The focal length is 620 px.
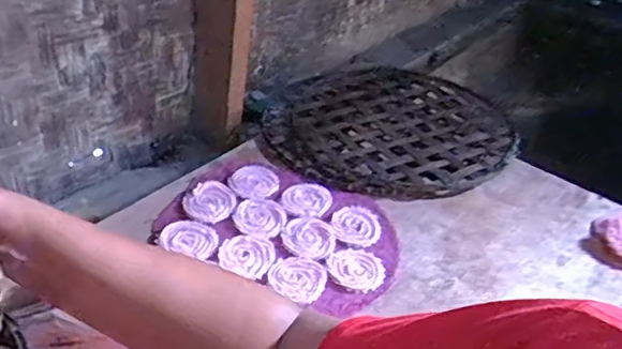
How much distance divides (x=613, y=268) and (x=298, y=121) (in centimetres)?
57.2

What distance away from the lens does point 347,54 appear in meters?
1.528

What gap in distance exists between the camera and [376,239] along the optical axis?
89.1cm

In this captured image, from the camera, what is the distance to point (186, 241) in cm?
84.7

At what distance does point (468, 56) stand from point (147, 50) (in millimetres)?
1103

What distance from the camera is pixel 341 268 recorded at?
832mm

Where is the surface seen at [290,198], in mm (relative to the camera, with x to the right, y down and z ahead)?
(-32, 37, 943)

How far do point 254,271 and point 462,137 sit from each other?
49.3 centimetres

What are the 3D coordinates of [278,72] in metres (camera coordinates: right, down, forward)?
(-0.072, -0.225, 1.350)

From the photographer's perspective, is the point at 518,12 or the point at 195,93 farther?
the point at 518,12

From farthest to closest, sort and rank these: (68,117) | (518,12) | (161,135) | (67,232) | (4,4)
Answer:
(518,12) → (161,135) → (68,117) → (4,4) → (67,232)

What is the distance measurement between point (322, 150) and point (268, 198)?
0.161 meters

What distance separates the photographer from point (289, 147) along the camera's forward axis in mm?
1053

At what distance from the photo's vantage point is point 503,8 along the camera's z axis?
2016 mm

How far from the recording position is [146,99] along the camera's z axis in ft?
3.542

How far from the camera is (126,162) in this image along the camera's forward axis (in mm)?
1099

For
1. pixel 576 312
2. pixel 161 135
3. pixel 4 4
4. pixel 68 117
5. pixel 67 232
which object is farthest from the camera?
pixel 161 135

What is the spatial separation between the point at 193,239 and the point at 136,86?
0.335m

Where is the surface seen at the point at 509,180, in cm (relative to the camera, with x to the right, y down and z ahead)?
(33.4, 1.0, 103.5)

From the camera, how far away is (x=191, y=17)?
104.1 cm

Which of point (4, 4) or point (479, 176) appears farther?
point (479, 176)

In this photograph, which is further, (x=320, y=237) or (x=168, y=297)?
(x=320, y=237)

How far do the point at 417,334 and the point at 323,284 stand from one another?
0.460m
